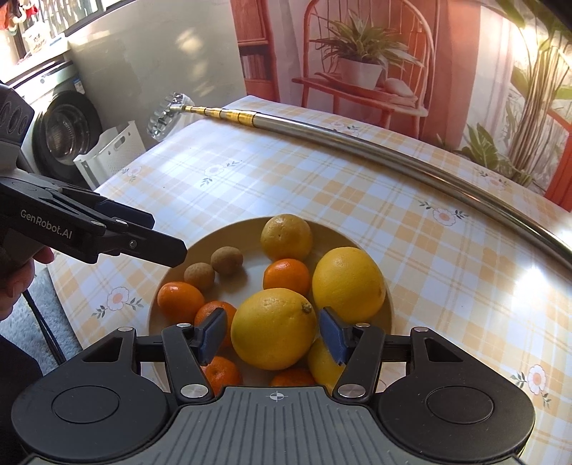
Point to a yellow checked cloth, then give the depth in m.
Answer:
(286, 179), 0.345 m

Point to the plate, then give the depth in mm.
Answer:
(200, 246), 249 mm

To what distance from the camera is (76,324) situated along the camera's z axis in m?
0.234

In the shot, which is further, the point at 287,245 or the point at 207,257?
the point at 207,257

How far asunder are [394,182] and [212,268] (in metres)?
0.252

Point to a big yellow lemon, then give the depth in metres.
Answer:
[274,329], 0.139 metres

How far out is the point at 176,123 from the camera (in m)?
0.608

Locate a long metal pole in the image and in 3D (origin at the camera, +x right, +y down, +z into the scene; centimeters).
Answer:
[357,143], at (11.7, -15.0, 34.4)

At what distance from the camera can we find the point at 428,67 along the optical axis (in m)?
0.473

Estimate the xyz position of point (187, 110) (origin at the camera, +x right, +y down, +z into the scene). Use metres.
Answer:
(-0.208, -0.336, 0.558)

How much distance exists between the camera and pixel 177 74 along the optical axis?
41.89 inches

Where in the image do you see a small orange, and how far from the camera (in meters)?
(286, 275), 0.205 meters

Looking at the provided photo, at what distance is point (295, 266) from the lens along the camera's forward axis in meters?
0.208

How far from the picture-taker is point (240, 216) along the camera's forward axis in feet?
1.012

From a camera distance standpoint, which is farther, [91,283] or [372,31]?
[372,31]

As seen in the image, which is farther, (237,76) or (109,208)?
(237,76)

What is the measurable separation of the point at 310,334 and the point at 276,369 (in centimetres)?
3.3

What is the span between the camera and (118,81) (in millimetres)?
1019

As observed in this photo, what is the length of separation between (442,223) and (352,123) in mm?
279

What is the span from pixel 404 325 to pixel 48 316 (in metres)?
0.411

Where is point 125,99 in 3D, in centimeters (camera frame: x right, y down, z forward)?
(-79.2, -80.5, 110.0)

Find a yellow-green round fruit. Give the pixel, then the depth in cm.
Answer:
(286,236), 22.2 cm

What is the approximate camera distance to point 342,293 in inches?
6.92
